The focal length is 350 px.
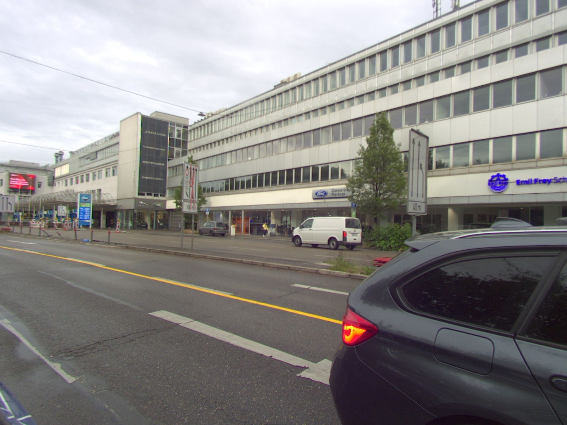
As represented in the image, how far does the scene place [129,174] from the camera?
195ft

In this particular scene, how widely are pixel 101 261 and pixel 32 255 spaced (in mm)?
3974

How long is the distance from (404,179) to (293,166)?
46.5 ft

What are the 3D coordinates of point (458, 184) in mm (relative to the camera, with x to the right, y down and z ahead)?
(11808, -1827, 24197)

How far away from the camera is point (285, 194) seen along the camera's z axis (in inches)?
1482

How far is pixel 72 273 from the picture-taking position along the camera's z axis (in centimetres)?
934

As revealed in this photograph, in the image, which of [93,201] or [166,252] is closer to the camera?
[166,252]

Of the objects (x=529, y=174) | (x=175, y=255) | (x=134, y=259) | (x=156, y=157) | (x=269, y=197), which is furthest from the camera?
(x=156, y=157)

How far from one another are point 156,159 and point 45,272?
5435cm

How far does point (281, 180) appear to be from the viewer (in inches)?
1712

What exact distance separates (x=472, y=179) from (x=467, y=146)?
3383mm

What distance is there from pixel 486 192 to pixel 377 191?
6752 millimetres

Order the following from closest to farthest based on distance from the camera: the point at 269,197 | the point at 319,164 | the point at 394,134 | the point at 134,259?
1. the point at 134,259
2. the point at 394,134
3. the point at 319,164
4. the point at 269,197

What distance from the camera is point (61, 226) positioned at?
5465 cm

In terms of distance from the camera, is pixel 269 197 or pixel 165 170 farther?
pixel 165 170

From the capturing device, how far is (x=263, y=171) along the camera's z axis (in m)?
40.6

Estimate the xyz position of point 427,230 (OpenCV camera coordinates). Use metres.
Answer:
(0.86, 0.10, 2.12)

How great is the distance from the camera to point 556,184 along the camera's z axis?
20.2 metres

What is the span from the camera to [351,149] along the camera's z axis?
31168 millimetres

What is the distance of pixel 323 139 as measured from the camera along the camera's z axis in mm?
34730

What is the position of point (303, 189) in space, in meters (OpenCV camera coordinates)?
(2.02, -2.27, 35.49)

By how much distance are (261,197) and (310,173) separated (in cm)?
784

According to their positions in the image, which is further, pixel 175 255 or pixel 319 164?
pixel 319 164
